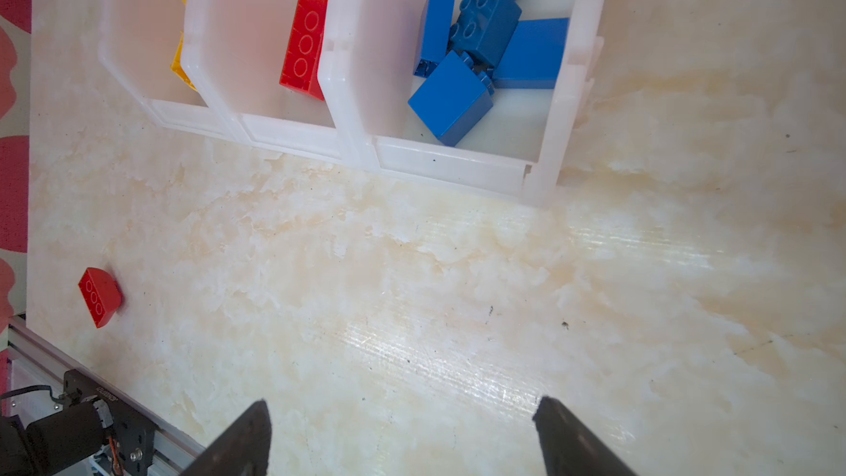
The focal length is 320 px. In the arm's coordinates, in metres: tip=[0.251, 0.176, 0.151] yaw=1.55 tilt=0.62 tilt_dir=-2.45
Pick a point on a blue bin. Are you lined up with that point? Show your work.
Blue bin: pixel (561, 120)
Spot straight below the gripper: (485, 310)
Gap right in the picture ≈ 0.044 m
Gap up in the picture ≈ 0.095 m
Picture right, in the arm's axes = (cos(yaw), sin(yaw)) = (cos(1.55), sin(1.55)) = (0.021, 1.000)
Picture up, in the arm's axes = (-sin(yaw), cos(yaw)) = (-1.000, 0.021)
Move = gap right · picture right + gap up · picture up = 0.044 · (0.021, 1.000) + 0.095 · (-1.000, 0.021) = (-0.094, 0.046) m
New position = tip + move = (0.251, 0.176) + (-0.094, 0.046) = (0.157, 0.222) m
Length of the move = √((-0.094)² + 0.046²) = 0.105 m
Lined up (within 0.02 m)? 0.105 ≥ 0.02, so no
